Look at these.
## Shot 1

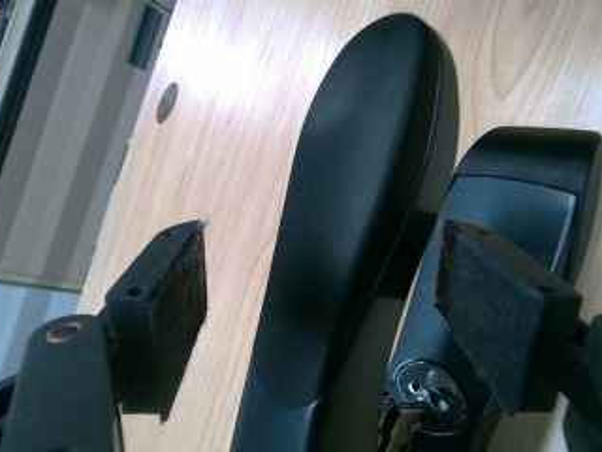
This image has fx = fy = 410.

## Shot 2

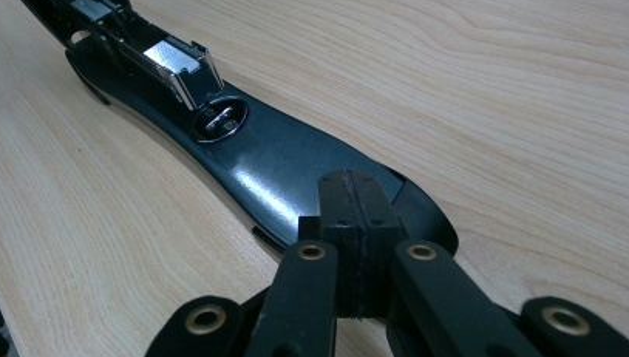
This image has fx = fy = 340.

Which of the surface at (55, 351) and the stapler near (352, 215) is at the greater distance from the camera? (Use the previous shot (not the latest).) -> the stapler near (352, 215)
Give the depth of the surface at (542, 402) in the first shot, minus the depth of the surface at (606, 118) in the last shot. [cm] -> -6.7 centimeters
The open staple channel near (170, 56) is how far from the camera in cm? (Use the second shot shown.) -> about 13.9 centimeters
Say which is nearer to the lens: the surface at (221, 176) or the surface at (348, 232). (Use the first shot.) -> the surface at (348, 232)
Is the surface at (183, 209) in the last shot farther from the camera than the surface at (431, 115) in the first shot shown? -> yep
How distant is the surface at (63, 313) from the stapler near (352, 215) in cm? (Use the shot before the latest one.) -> about 152.3 centimeters
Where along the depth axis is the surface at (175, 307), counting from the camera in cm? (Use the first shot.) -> about 8.2 centimeters
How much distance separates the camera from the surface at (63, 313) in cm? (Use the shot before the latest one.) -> about 133.9 centimeters
